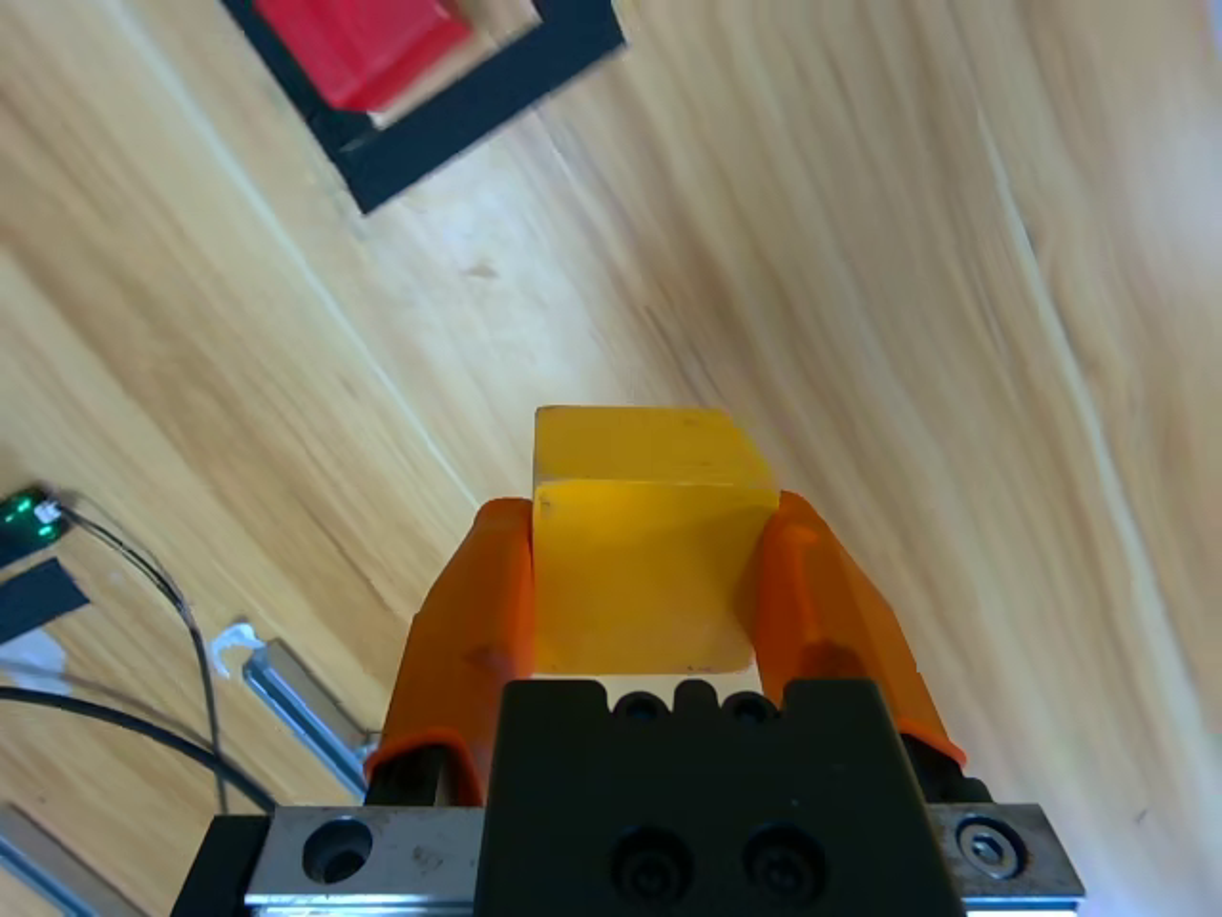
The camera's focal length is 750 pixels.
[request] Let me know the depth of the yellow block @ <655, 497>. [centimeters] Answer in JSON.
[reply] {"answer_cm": 12.4}
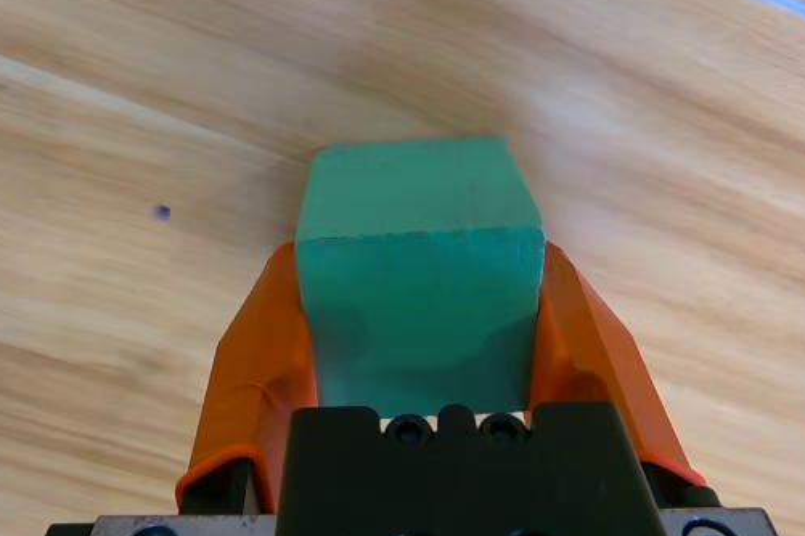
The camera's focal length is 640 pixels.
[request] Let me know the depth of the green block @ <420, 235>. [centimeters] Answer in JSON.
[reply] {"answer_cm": 10.5}
